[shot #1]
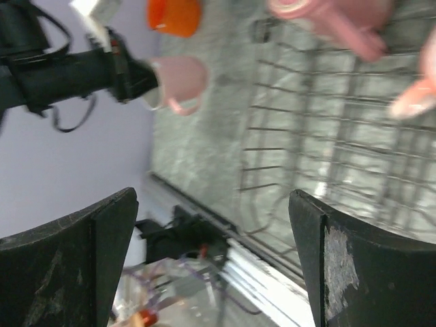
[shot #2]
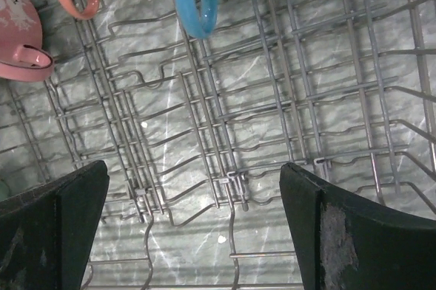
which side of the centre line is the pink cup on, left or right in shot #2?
Left
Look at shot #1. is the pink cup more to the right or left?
Right
